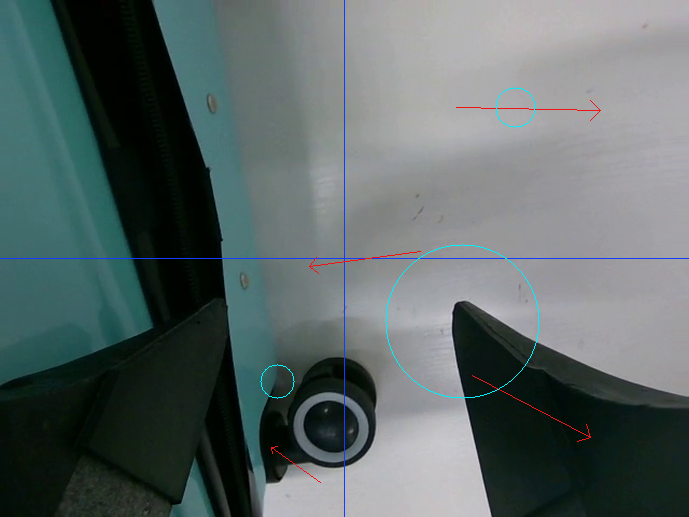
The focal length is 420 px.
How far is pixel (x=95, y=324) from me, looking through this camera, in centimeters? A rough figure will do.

~13 cm

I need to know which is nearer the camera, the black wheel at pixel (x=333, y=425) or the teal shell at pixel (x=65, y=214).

the teal shell

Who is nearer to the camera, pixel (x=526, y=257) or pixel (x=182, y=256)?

pixel (x=182, y=256)

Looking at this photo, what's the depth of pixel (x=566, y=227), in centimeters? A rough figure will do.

~26 cm

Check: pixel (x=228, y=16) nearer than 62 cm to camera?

yep

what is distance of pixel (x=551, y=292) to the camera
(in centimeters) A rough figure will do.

~28 cm

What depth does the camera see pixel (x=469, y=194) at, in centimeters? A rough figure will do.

~26 cm

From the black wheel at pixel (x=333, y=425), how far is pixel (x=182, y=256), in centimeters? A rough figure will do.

~15 cm

